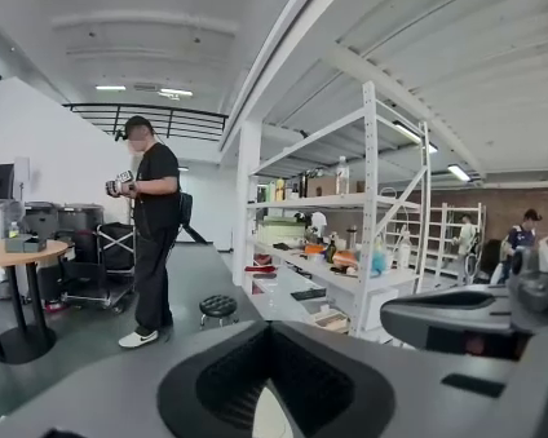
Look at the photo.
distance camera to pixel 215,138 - 181.2 inches.
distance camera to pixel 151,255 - 47.4 inches.
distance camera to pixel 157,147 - 49.4 inches.
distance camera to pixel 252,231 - 97.9 inches.
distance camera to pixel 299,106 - 96.9 inches.
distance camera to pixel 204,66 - 188.9 inches.
